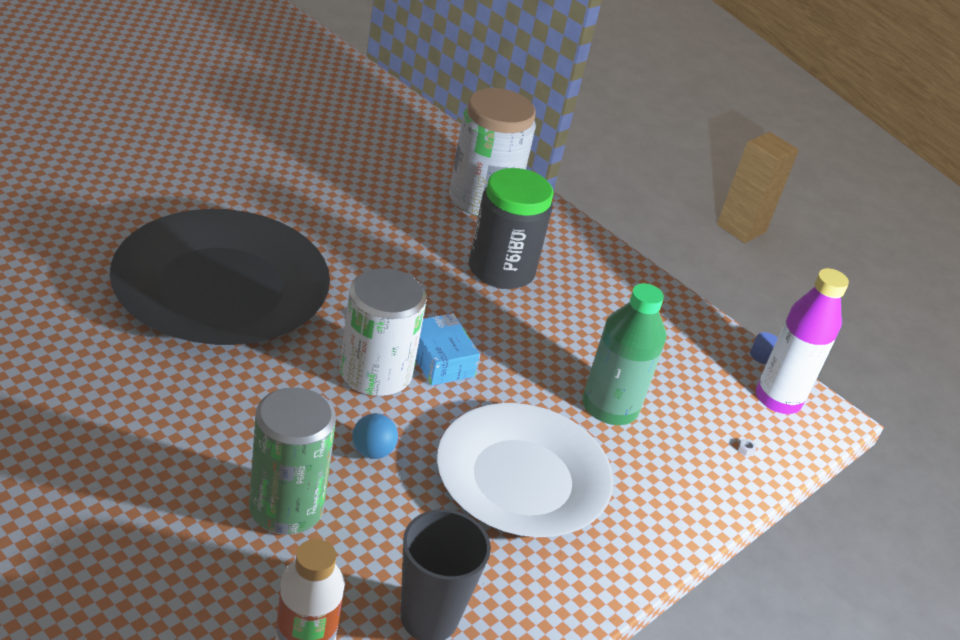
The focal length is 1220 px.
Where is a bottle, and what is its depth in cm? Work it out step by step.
Location: (626, 358)
Edges: (599, 344), (657, 363)
Apparent size = sqrt((657 - 599)^2 + (363 - 344)^2) = 61 px
Physical size ≈ 5.9 cm
Distance from the camera = focal length * physical size / apparent size = 1220 * 5.9 / 61 = 118.0 cm
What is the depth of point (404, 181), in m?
1.502
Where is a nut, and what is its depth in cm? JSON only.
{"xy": [747, 450], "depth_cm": 122.7}
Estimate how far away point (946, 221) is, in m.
3.427
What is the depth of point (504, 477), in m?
1.149
